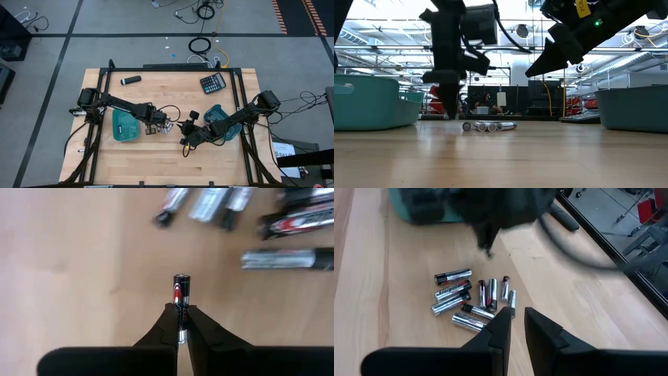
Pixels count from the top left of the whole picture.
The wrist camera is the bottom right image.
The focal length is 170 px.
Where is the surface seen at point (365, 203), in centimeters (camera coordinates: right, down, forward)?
(-22.5, -13.1, 27.3)

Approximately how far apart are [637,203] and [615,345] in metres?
4.76

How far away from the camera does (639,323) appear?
0.32 metres

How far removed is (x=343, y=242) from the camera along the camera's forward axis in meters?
0.22

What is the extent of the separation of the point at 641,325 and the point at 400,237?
44.9 centimetres

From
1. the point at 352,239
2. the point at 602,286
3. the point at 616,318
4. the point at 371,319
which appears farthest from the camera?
the point at 602,286

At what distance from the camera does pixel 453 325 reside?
0.654 feet

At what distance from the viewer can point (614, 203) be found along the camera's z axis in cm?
419.7

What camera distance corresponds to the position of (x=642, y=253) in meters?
2.76

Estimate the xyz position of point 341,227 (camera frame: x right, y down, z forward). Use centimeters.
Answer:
(-22.1, -7.6, 23.0)

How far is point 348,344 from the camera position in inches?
6.14

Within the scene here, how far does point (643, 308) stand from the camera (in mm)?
351

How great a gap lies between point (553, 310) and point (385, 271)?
0.795 ft

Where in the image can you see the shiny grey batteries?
(480,312)

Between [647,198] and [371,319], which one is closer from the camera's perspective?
[371,319]

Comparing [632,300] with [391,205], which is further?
[632,300]

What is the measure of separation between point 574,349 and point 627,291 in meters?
0.41

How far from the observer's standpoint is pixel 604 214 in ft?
11.94
